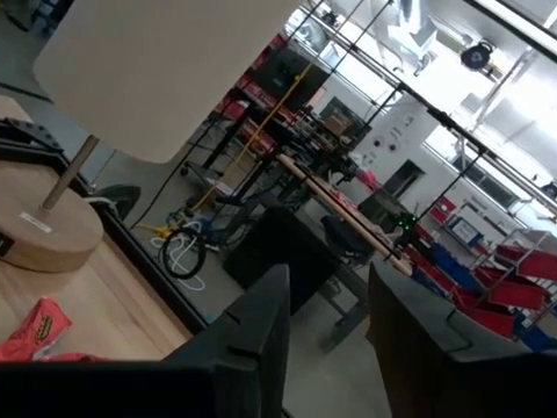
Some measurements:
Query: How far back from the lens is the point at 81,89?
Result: 333 millimetres.
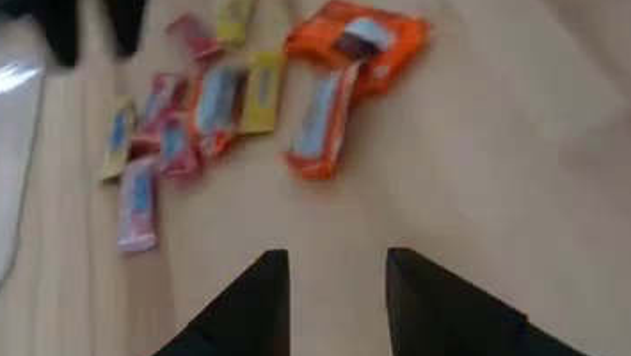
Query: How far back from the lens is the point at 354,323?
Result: 260 millimetres.
